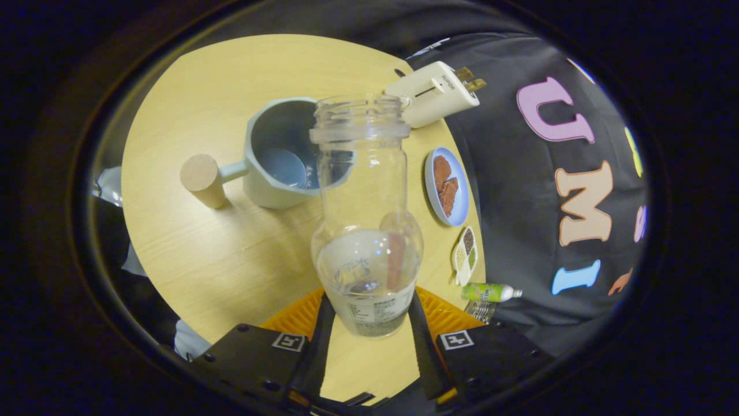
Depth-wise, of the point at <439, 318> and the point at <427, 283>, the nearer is the point at <439, 318>.
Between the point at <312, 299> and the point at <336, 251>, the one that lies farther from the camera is the point at <312, 299>.
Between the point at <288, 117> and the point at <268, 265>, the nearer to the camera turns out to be the point at <288, 117>.
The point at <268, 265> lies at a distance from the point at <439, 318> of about eighteen centimetres.
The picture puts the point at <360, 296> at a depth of nine centimetres.
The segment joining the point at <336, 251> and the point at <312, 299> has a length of seven centimetres.
